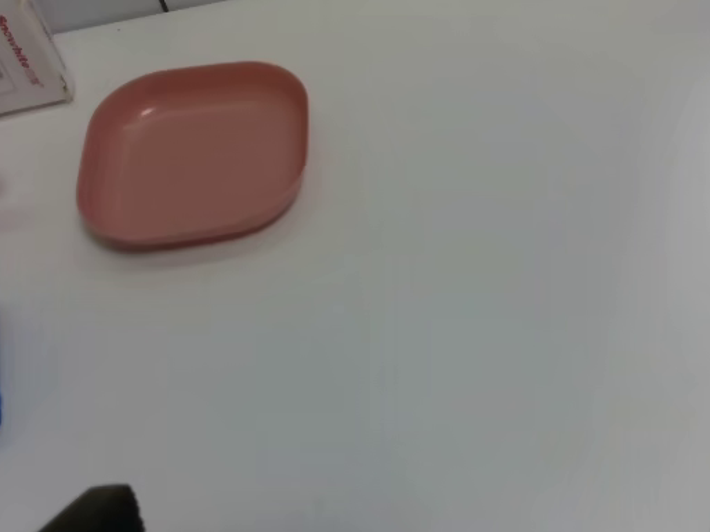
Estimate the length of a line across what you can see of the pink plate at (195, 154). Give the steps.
True size ≈ 13.5 cm
Edges: (79, 167), (308, 146)
Size in the image = √((308 - 79)² + (167 - 146)²) = 230 px
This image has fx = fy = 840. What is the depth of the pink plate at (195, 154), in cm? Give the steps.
Depth = focal length · true size / size in the image = 840 · 13.5 / 230 = 49.3 cm
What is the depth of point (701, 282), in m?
0.450
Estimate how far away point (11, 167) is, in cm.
51.9
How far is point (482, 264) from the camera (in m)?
0.461
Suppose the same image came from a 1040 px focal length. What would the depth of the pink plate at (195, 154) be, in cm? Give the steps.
Depth = focal length · true size / size in the image = 1040 · 13.5 / 230 = 61.0 cm
